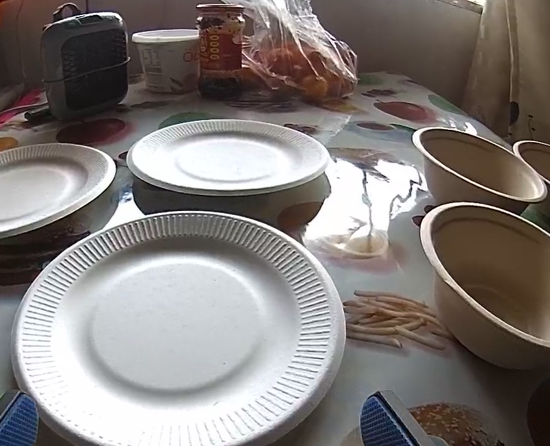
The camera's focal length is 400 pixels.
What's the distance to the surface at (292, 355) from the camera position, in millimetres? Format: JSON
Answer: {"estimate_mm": 186}
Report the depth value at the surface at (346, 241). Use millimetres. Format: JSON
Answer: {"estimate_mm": 278}
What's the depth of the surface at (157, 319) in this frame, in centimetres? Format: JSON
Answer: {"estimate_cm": 20.1}
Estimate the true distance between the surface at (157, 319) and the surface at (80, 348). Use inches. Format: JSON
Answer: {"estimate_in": 1.7}
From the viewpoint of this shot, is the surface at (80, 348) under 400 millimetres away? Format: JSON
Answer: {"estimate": true}
